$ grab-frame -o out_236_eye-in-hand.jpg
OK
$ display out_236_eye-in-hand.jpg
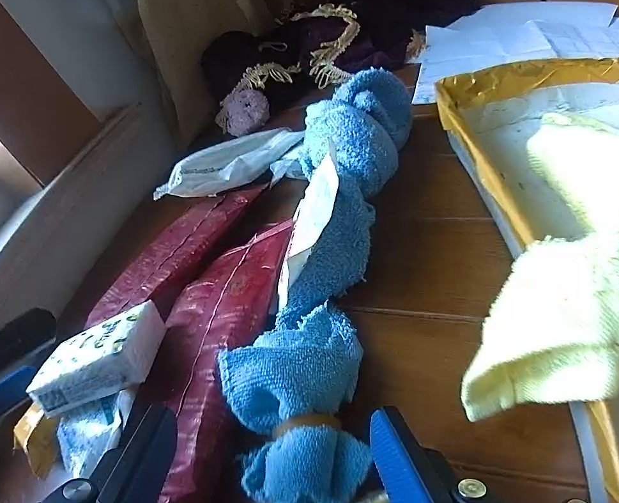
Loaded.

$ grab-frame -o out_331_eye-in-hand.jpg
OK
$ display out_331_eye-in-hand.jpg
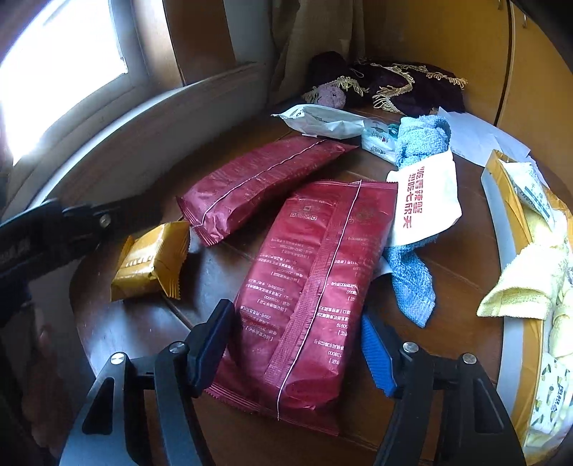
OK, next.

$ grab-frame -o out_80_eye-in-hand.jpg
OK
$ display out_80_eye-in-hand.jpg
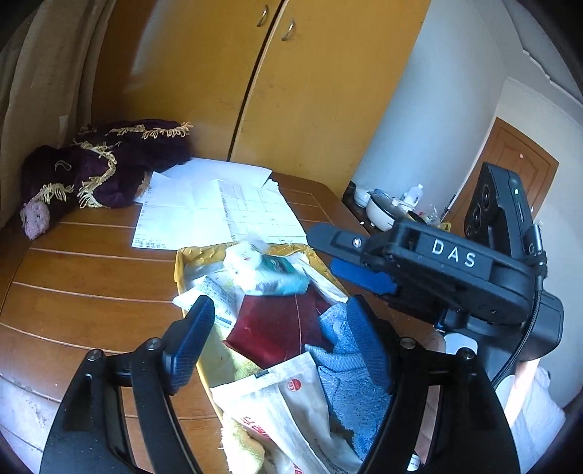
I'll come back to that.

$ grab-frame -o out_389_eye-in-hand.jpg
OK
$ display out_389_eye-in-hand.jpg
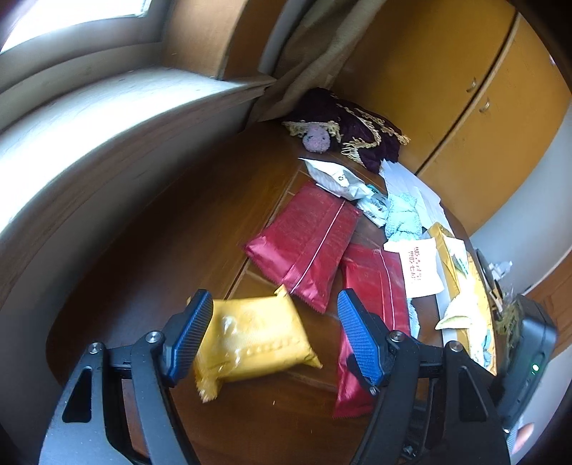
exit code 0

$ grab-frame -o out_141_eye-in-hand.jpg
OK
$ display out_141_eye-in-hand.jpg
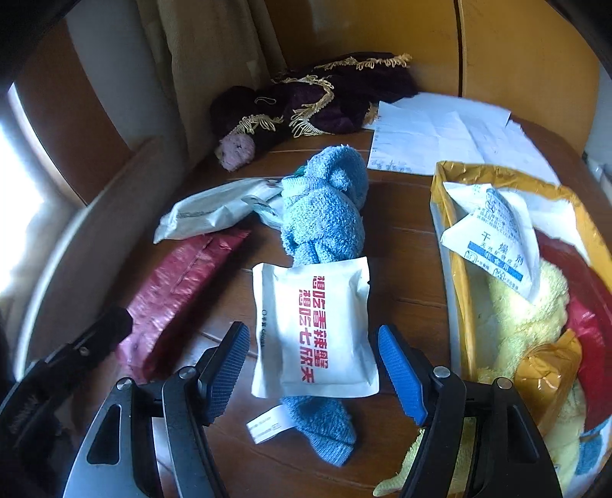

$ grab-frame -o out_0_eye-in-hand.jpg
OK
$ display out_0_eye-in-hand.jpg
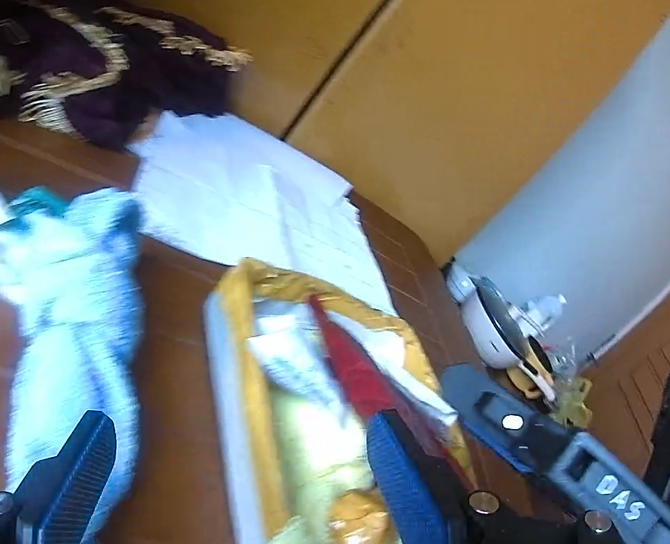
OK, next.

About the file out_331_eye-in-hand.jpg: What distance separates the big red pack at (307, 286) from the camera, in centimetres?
11.4 centimeters.
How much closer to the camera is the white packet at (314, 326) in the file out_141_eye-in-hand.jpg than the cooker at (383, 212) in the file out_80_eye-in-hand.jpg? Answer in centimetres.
94.7 centimeters.
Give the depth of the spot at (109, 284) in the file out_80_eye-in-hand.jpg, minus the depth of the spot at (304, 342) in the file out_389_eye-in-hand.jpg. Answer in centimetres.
8.0 centimeters.
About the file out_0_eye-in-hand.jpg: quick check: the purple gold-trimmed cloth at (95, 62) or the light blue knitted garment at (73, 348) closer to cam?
The light blue knitted garment.
